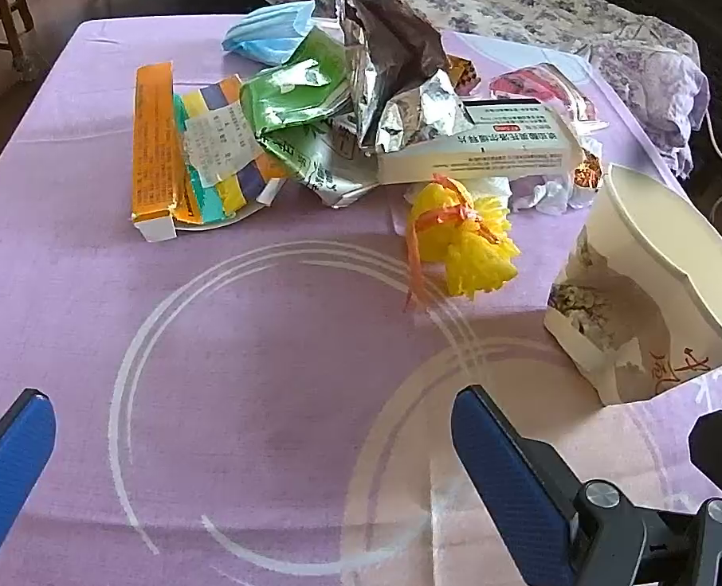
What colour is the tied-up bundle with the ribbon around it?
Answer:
Yellow
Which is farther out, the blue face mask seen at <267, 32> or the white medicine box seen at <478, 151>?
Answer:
the blue face mask
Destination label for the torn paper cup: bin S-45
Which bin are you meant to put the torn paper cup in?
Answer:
Bin S-45
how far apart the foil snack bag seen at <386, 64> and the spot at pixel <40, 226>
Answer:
18.3cm
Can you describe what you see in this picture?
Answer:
A table with a patterned cloth holds a pile of discarded packaging, including boxes, wrappers and a face mask, with a torn paper cup to the right and my gripper's fingers in the foreground.
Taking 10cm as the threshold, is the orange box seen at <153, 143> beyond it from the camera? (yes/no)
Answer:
yes
